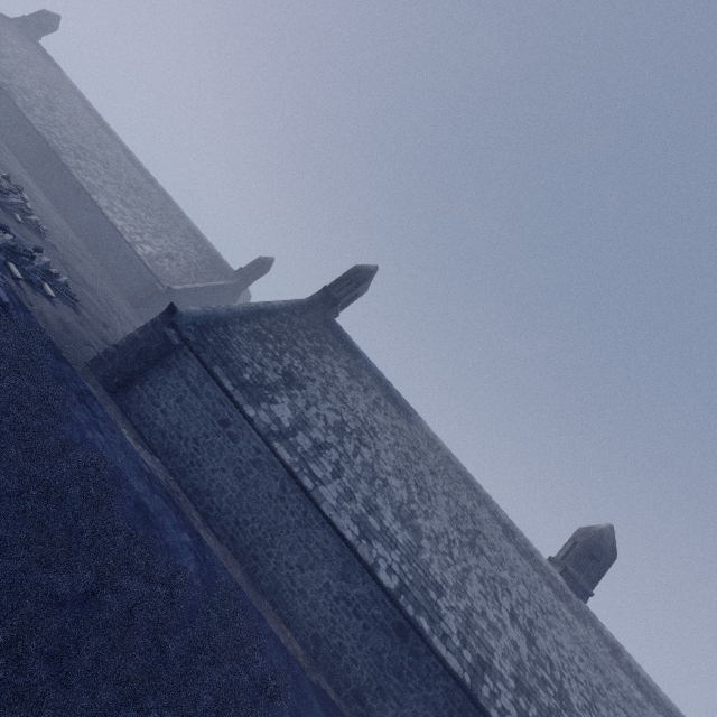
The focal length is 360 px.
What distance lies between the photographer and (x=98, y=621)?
15.9 ft

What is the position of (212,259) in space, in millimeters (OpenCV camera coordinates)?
(-14770, -10017, 36219)

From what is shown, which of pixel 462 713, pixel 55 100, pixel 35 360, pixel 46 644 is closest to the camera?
pixel 46 644

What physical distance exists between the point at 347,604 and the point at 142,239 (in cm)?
3310

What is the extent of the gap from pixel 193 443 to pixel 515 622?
44.5ft

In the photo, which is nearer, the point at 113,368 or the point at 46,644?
the point at 46,644

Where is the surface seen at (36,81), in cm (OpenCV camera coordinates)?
(-3321, -2859, 3697)

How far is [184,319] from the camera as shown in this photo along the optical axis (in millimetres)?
12562

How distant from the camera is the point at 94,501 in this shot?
6.34m

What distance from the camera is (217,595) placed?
789 cm

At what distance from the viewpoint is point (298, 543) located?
36.4 ft

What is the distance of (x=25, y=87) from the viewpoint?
3494 cm

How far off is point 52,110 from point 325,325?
132 feet

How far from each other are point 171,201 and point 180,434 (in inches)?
1433

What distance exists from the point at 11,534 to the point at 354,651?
973 cm

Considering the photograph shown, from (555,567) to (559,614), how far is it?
266 cm

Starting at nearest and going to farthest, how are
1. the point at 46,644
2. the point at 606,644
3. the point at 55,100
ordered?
the point at 46,644 → the point at 606,644 → the point at 55,100

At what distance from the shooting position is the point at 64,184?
31.0 meters

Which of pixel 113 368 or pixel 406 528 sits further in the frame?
pixel 406 528

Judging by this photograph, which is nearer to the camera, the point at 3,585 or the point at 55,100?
the point at 3,585

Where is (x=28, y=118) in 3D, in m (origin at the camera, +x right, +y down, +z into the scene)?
(-29.68, -21.62, 32.25)

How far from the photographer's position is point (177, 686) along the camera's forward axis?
5027mm

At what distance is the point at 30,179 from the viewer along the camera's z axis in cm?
2992
